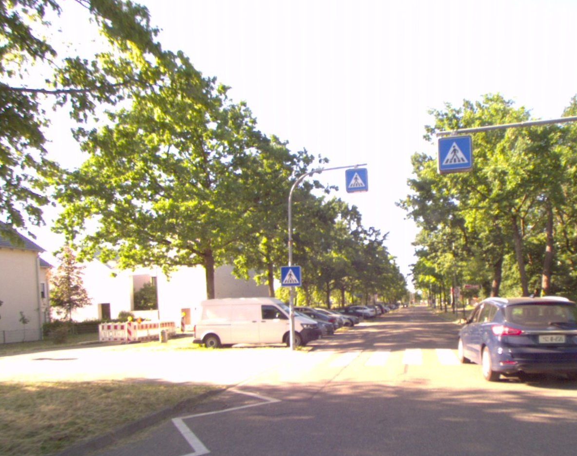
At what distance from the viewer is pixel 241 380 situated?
34.4ft

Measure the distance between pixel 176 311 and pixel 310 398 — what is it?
4634 centimetres

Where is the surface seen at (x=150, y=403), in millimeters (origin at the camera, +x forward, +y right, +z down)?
(7529, -2349, 3009)

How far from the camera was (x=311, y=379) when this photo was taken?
33.1 ft

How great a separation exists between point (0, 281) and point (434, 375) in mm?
33431

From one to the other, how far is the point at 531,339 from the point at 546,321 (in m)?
1.07

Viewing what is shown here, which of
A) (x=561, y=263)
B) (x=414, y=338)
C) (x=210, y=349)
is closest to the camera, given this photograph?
(x=210, y=349)

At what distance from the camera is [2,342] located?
3263 cm

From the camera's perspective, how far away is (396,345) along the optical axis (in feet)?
55.1

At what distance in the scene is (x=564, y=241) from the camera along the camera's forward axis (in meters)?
45.5

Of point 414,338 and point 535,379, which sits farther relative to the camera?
point 414,338

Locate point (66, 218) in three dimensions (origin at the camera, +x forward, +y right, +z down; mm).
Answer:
(22310, -10087, -230)

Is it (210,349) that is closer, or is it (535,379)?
(535,379)

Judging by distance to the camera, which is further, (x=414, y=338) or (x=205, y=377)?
(x=414, y=338)

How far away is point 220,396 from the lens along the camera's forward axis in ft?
28.1

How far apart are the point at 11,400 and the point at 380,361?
28.9 ft

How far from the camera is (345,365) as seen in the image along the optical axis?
39.6 feet

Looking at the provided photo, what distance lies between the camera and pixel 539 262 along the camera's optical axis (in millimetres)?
39104

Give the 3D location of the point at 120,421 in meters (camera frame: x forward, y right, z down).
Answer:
(6.44, -2.45, 2.83)

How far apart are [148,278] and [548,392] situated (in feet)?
185

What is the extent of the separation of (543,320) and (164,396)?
7.16 meters

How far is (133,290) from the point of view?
182 feet

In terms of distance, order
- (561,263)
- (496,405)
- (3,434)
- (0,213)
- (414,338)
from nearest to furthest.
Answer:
(3,434) < (496,405) < (0,213) < (414,338) < (561,263)
